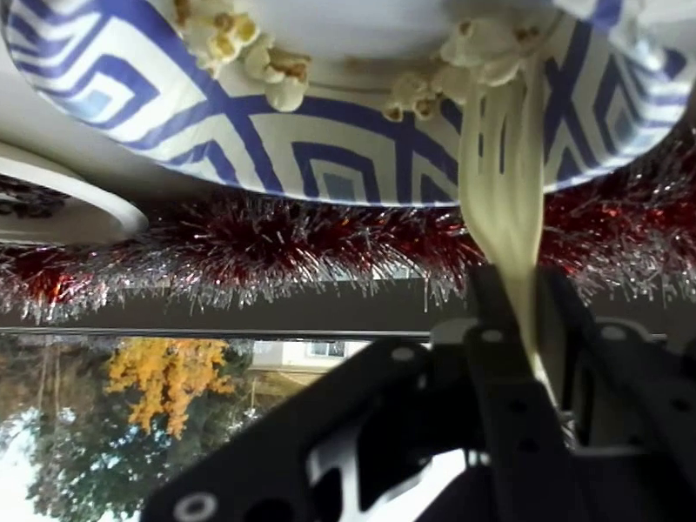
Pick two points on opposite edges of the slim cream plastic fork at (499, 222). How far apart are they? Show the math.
Physical size: about 2.0 cm
Edge pixels: (465, 223), (542, 222)
Apparent size = sqrt((542 - 465)^2 + (223 - 222)^2) = 77 px
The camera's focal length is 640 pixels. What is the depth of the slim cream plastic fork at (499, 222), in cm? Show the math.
Depth = focal length * physical size / apparent size = 640 * 2.0 / 77 = 16.6 cm
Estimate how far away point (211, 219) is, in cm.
34.3
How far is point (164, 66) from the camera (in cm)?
16.8
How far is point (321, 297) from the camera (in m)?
0.556
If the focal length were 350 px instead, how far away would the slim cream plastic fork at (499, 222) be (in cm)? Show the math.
Depth = focal length * physical size / apparent size = 350 * 2.0 / 77 = 9.1 cm
